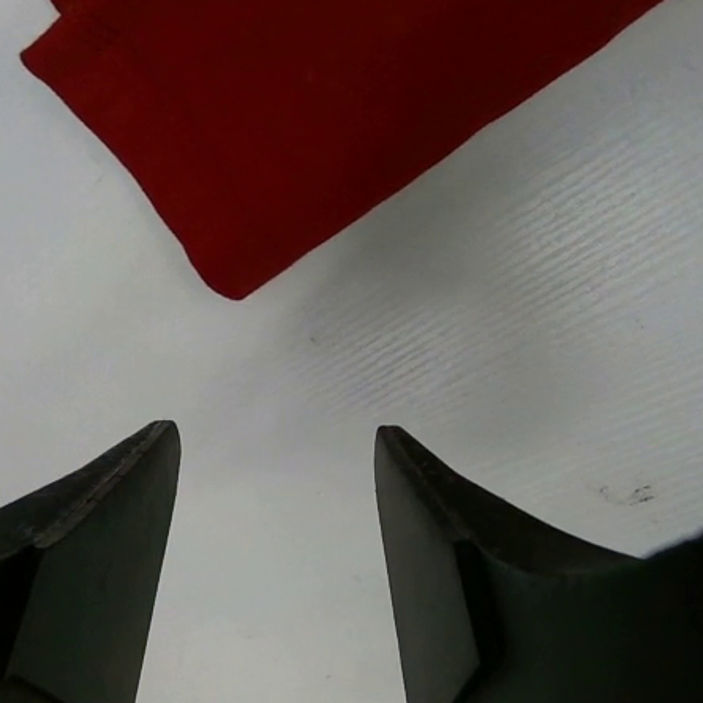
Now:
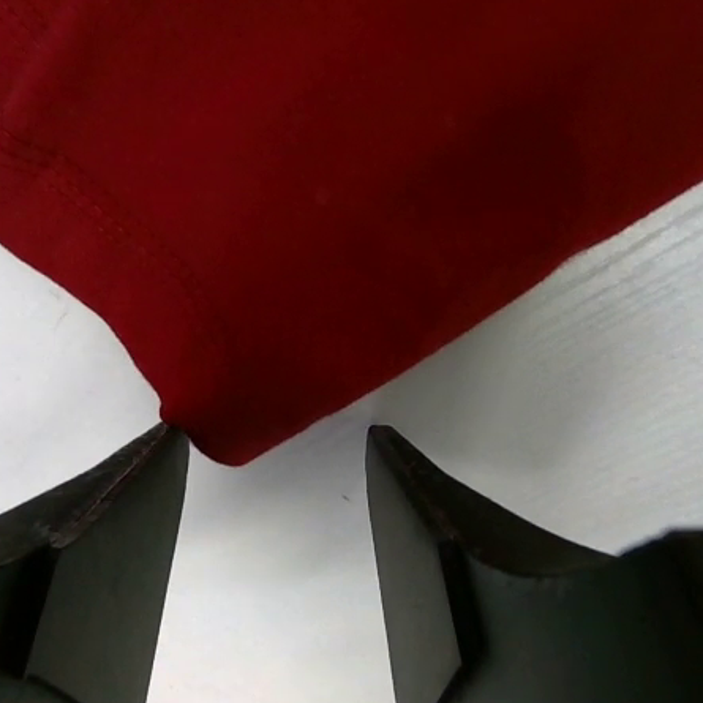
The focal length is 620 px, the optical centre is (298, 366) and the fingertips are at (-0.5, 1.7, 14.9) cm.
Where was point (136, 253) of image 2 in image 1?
[168, 120]
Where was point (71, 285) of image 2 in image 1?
[116, 147]
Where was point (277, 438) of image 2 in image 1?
[273, 271]
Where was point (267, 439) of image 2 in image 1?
[266, 272]
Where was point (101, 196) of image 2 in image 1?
[148, 72]
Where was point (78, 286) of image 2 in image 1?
[121, 148]
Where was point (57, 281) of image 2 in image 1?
[105, 142]
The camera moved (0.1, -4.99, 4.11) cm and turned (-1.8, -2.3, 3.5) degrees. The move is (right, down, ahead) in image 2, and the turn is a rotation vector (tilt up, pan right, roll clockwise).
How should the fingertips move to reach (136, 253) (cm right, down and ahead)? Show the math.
In image 1: (168, 120)
Lens distortion: small
Without the rotation = (168, 120) rotated by (1.8, 2.3, -3.5) degrees = (177, 107)
Shift in y = 107 − 253 = -146 px
Pixels from centre = 107 − 366 = -259 px
Depth = (focal length × move down − pixels from centre × move ahead) / shift = (620 × (-4.99) − (-259) × 4.11) / (-146) = (-3093.8 − (-1064.49)) / (-146) = -2029.31 / (-146) = 13.9 cm
Right of the camera = (x − centre x) × depth / focal length = (136 − 298) × 13.9 / 620 = -3.6 cm
Down from the camera = (y − centre y) × depth / focal length = (253 − 366) × 13.9 / 620 = -2.5 cm
From the fingertips = (right, down, depth) − fingertips = (-3.6, -2.5, 13.9) − (-0.5, 1.7, 14.9) = (-3.1, -4.2, -1.0) cm
If I closed now, would that point be between the fingertips? no
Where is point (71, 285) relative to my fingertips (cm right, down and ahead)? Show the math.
In image 1: (116, 147)
Lens distortion: small
Without the rotation = (116, 147) rotated by (1.8, 2.3, -3.5) degrees = (127, 138)
Shift in y = 138 − 285 = -147 px
Pixels from centre = 138 − 366 = -228 px
Depth = (focal length × move down − pixels from centre × move ahead) / shift = (620 × (-4.99) − (-228) × 4.11) / (-147) = (-3093.8 − (-937.08)) / (-147) = -2156.72 / (-147) = 14.7 cm
Right of the camera = (x − centre x) × depth / focal length = (71 − 298) × 14.7 / 620 = -5.4 cm
Down from the camera = (y − centre y) × depth / focal length = (285 − 366) × 14.7 / 620 = -1.9 cm
From the fingertips = (right, down, depth) − fingertips = (-5.4, -1.9, 14.7) − (-0.5, 1.7, 14.9) = (-4.9, -3.6, -0.2) cm
If I closed now, would that point be between the fingertips? no
